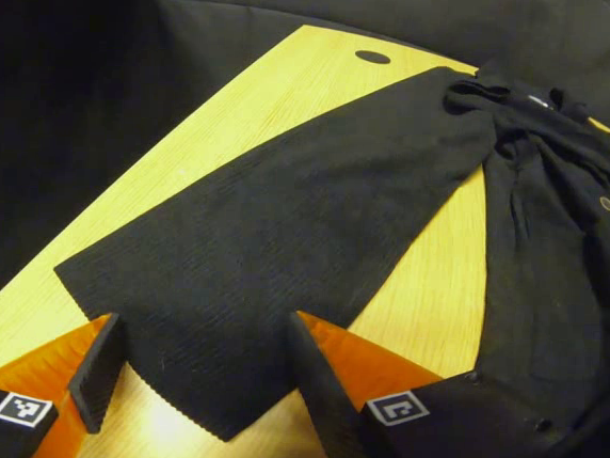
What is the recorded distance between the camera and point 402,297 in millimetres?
158

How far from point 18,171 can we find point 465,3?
37.48 inches

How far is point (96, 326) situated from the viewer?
0.107 metres

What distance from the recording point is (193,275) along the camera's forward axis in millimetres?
142

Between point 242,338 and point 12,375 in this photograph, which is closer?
point 12,375

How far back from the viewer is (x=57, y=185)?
497mm

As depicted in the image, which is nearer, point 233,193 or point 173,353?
point 173,353

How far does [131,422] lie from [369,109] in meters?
0.290

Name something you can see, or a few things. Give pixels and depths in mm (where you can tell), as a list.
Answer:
- dark garment [577, 263]
- wooden table [230, 113]: 232 mm

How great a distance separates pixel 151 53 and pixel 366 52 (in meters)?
0.560

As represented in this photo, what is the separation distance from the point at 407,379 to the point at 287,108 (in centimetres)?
22.9

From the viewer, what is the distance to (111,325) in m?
0.110

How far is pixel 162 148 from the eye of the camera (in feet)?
0.623

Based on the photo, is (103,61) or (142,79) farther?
(142,79)

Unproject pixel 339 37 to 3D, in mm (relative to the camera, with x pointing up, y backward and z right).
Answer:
(331, -455, 75)

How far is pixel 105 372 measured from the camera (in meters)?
0.095

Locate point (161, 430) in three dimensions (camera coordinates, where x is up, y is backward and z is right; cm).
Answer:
(-8.7, -9.5, -4.3)

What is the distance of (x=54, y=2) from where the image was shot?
0.296 metres
